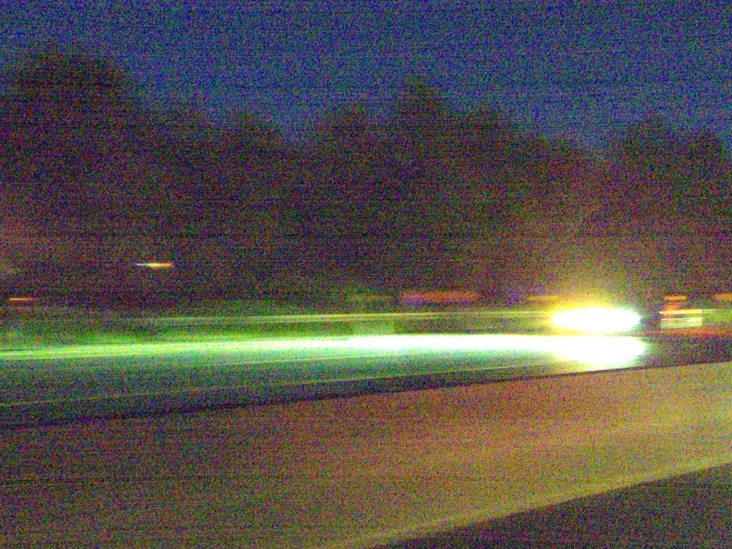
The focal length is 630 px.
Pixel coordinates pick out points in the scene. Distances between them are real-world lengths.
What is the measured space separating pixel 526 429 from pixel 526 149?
144 ft

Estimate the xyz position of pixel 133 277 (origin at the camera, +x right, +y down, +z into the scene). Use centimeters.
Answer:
(-920, 10, 2415)

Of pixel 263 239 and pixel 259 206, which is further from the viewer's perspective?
pixel 259 206

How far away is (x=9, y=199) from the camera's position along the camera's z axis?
23.8 metres

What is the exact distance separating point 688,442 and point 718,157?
5701 cm

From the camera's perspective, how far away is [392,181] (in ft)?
122

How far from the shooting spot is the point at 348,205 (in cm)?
3458

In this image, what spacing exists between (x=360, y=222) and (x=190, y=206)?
33.8ft

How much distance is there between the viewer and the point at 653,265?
45013mm

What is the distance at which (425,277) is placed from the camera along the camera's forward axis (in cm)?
3530

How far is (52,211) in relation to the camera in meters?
24.7

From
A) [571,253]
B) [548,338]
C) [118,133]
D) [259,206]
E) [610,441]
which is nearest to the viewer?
[610,441]

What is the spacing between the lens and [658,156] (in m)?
52.1

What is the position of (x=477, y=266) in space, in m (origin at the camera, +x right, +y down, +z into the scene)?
(6.07, -0.44, 35.57)

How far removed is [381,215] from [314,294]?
27.9ft

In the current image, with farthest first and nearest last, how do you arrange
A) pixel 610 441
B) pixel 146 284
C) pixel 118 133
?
pixel 118 133
pixel 146 284
pixel 610 441

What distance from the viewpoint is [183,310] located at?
2260 centimetres

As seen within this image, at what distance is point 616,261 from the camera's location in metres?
44.0

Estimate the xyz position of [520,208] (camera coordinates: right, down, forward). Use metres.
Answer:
(8.84, -3.67, 37.40)

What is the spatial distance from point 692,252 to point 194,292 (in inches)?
1548

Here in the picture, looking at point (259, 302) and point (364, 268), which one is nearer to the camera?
point (259, 302)

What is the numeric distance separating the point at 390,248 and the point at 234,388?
24.6 meters

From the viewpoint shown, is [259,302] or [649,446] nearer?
[649,446]
